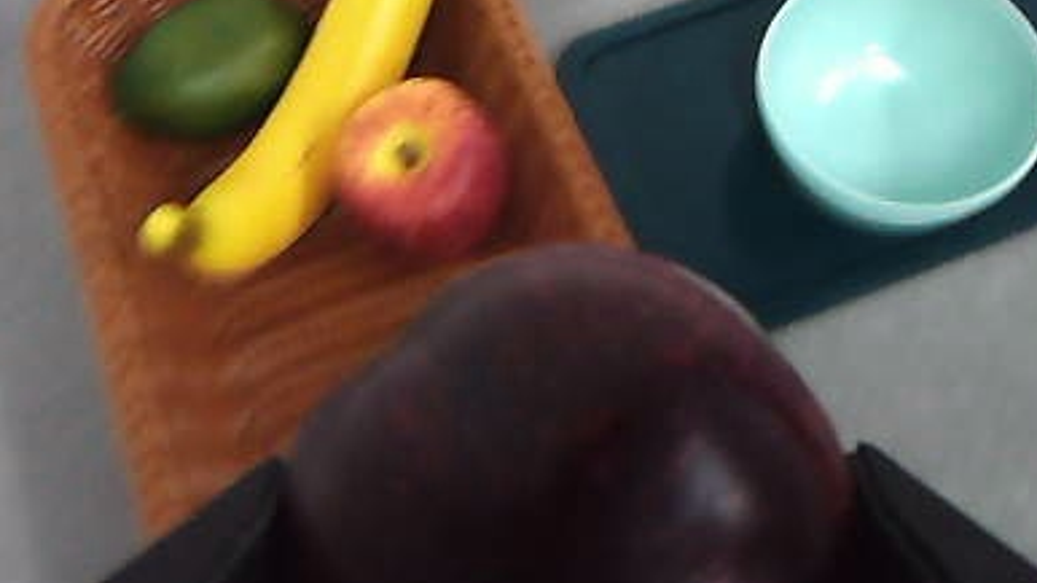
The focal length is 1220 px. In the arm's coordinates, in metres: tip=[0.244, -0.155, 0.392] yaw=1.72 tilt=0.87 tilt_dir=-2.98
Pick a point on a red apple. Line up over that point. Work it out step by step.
Red apple: at (423, 154)
Going straight down, the gripper lands at: (586, 488)
Error right in the picture ≈ -0.065 m
Error up in the picture ≈ 0.214 m
Picture right, in the arm's axes = (cos(yaw), sin(yaw)) = (cos(1.72), sin(1.72)) = (-0.149, 0.989)
Picture up, in the arm's axes = (-sin(yaw), cos(yaw)) = (-0.989, -0.149)
Move = error right · picture right + error up · picture up = -0.065 · (-0.149, 0.989) + 0.214 · (-0.989, -0.149) = (-0.202, -0.096) m
Goal = tip + move = (0.244, -0.155) + (-0.202, -0.096) = (0.042, -0.251) m
Distance to move = √((-0.202)² + (-0.096)²) = 0.224 m
Already lined up (within 0.02 m)? 0.224 ≥ 0.02, so no
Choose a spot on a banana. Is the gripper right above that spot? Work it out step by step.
Banana: at (267, 200)
Going straight down, the gripper lands at: (586, 488)
Error right in the picture ≈ -0.128 m
Error up in the picture ≈ 0.203 m
Picture right, in the arm's axes = (cos(yaw), sin(yaw)) = (cos(1.72), sin(1.72)) = (-0.149, 0.989)
Picture up, in the arm's axes = (-sin(yaw), cos(yaw)) = (-0.989, -0.149)
Move = error right · picture right + error up · picture up = -0.128 · (-0.149, 0.989) + 0.203 · (-0.989, -0.149) = (-0.182, -0.157) m
Goal = tip + move = (0.244, -0.155) + (-0.182, -0.157) = (0.062, -0.312) m
Distance to move = √((-0.182)² + (-0.157)²) = 0.240 m
Lined up (within 0.02 m)? 0.240 ≥ 0.02, so no
